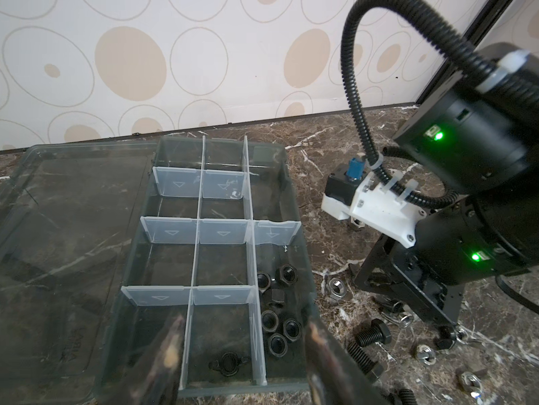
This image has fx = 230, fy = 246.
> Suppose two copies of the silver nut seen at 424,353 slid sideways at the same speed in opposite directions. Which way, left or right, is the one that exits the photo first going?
Right
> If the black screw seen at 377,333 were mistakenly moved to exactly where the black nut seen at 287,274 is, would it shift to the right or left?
Left
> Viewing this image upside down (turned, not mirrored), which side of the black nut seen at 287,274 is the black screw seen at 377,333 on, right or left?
Left
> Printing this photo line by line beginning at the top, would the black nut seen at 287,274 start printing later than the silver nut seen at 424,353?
No
